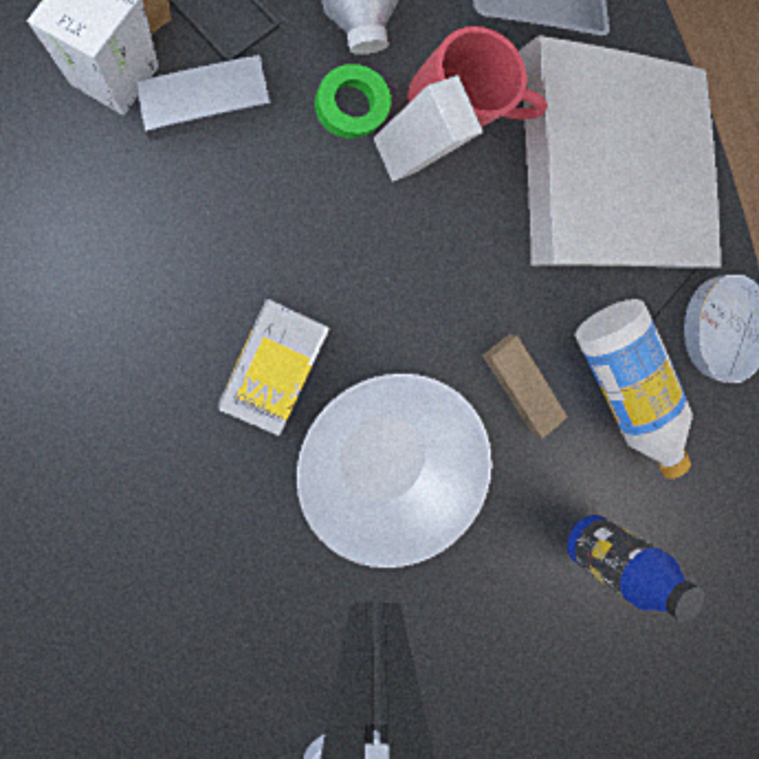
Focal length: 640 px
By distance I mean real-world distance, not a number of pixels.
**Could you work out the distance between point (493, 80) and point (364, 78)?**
10.5 centimetres.

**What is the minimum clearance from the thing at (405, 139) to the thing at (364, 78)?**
0.5 centimetres.

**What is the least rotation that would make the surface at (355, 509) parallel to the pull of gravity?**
47°.

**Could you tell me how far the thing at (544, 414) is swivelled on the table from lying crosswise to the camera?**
54°.

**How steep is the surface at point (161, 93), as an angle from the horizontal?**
0°.

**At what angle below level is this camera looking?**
74°.

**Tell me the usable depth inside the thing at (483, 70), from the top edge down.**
7.6 centimetres.

